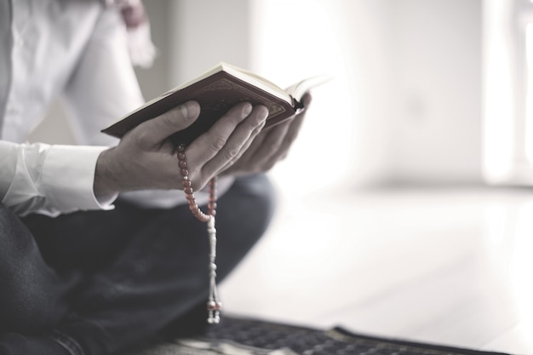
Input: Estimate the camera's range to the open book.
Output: 90.5 cm
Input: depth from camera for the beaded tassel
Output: 102.7 cm
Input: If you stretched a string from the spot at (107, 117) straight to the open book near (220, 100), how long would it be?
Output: 33.9 cm
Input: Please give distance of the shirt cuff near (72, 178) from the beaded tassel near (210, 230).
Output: 15.4 cm
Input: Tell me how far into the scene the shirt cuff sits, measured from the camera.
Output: 96.4 cm
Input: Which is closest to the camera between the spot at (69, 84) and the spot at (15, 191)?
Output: The spot at (15, 191)
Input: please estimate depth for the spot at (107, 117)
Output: 120.8 cm
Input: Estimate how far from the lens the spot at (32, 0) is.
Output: 114.9 cm
